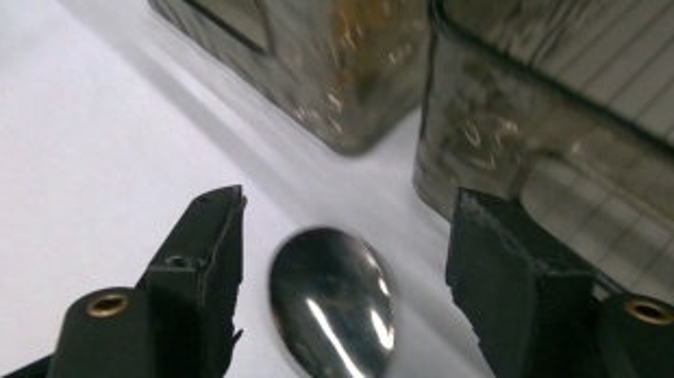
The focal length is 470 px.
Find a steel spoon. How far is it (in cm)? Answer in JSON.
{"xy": [333, 307], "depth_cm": 13.4}
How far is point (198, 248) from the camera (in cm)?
7.2
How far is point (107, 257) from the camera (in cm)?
16.9
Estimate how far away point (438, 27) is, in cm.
9.8
